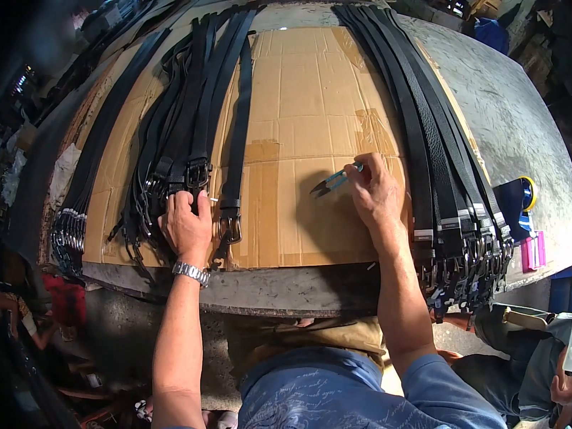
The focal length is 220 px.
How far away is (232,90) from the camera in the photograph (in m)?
0.50

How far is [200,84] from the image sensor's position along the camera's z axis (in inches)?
19.94

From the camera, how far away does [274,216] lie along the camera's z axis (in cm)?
39.1

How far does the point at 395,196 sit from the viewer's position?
308 millimetres

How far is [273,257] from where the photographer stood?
369 mm

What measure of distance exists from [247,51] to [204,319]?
4.057 ft

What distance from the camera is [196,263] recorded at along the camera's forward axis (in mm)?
346

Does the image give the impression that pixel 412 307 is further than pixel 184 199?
No

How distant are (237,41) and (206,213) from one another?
0.61m

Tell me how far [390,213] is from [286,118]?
295 mm

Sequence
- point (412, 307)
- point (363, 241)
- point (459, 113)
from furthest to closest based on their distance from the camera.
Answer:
1. point (459, 113)
2. point (363, 241)
3. point (412, 307)

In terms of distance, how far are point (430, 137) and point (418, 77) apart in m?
0.21

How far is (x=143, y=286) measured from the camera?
1.309 ft

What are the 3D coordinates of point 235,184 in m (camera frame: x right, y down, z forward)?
(-0.096, -0.057, 0.408)

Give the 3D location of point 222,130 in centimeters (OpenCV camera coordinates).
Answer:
(-14.8, -19.3, 46.7)

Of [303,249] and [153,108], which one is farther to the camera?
[153,108]

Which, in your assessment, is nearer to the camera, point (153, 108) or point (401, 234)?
point (401, 234)

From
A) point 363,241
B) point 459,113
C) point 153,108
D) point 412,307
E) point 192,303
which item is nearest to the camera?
point 412,307

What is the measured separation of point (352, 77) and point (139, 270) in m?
0.67

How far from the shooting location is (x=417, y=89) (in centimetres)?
39.8

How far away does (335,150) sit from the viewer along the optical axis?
40.6cm

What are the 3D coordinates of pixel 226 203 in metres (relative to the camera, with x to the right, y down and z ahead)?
(-0.109, -0.020, 0.395)

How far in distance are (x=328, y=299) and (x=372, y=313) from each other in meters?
0.09
